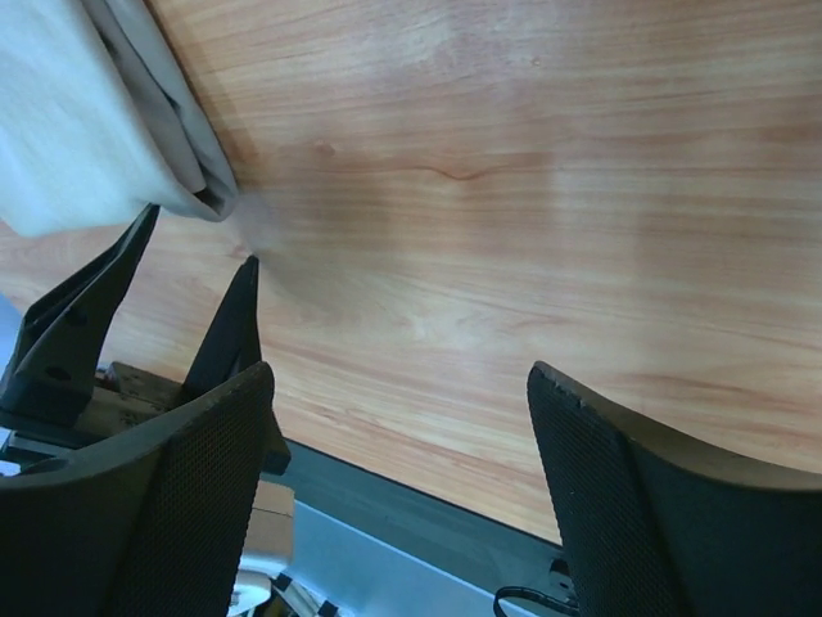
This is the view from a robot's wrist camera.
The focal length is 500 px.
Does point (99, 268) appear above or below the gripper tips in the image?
Above.
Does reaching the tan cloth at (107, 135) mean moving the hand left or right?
Left.
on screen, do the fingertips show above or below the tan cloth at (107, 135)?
Below.
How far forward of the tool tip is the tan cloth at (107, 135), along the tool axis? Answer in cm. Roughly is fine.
12 centimetres.
